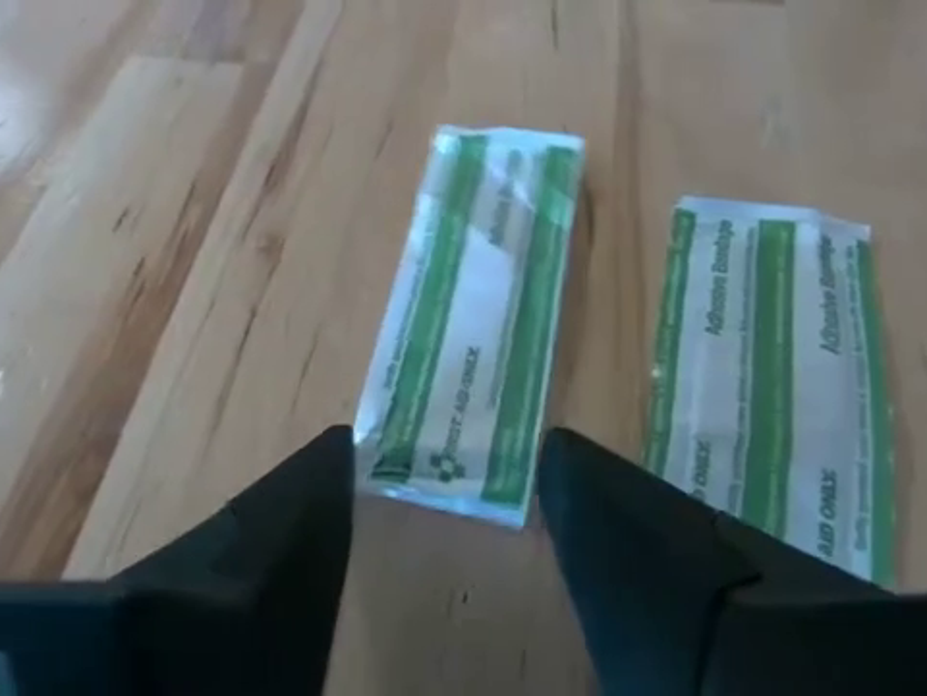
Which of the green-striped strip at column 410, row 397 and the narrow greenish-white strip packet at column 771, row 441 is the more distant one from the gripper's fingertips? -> The narrow greenish-white strip packet.
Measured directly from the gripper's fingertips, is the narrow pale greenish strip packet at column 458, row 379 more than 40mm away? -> No.
